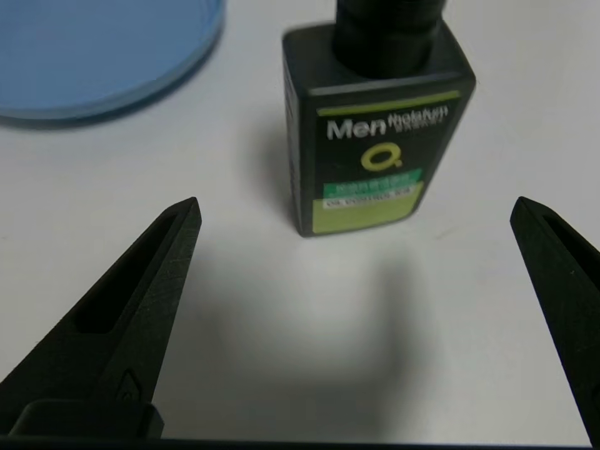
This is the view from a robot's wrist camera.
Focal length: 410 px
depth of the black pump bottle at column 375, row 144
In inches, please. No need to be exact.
6 inches

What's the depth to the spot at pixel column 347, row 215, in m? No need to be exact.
0.20 metres

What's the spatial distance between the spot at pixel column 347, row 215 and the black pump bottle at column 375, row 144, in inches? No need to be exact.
2 inches

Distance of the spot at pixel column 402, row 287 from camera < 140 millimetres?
No

